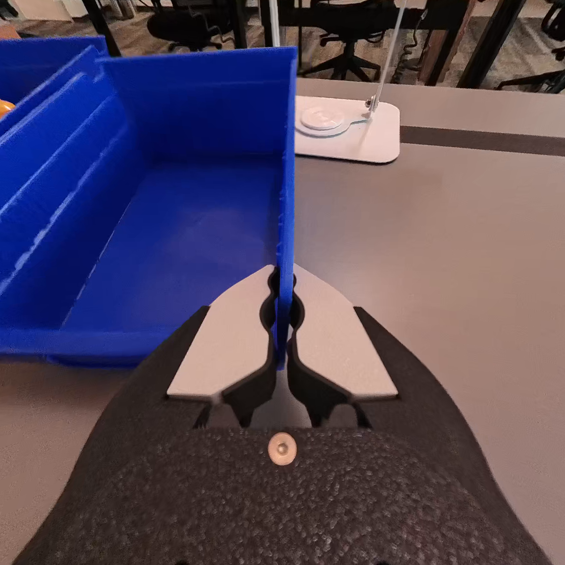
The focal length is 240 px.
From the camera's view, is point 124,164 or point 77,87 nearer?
point 77,87

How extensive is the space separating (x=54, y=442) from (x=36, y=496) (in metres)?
0.03

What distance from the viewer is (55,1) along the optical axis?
3274 mm

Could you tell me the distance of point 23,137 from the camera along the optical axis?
0.18 metres

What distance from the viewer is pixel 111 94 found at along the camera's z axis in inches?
9.98

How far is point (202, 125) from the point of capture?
0.962 feet

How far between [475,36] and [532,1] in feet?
5.03

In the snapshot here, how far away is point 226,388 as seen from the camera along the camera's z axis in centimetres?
6.5

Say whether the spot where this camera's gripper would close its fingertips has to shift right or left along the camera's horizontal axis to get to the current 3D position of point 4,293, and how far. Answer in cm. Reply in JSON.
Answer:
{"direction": "left", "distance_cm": 19.3}

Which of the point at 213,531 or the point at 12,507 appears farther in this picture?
the point at 12,507

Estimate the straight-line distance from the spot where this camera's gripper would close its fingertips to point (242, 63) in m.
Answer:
0.24

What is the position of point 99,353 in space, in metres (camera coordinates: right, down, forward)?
(-0.098, 0.038, 0.126)

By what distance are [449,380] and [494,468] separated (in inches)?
2.03

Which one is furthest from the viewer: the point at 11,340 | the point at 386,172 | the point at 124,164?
the point at 386,172

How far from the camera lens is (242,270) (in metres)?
0.22

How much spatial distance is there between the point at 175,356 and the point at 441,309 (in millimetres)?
211

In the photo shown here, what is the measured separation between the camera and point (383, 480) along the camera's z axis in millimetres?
45

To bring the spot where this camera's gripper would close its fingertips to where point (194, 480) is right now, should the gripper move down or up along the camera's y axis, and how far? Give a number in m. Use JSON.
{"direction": "down", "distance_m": 0.046}

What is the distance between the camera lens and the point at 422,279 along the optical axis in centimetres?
21.7

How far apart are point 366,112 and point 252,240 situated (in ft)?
0.97

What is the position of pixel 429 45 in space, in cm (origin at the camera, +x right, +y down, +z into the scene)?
(117.5, -188.9, 189.1)

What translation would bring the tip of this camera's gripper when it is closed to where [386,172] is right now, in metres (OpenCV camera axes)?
(0.131, -0.130, 0.155)

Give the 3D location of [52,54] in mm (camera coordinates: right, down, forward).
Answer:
(-295, -293, 304)

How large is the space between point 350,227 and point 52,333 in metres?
0.25

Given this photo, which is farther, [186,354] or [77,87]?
[77,87]

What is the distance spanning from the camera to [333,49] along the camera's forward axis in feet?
8.19

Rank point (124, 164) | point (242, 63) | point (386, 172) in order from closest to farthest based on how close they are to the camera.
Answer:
point (242, 63) < point (124, 164) < point (386, 172)
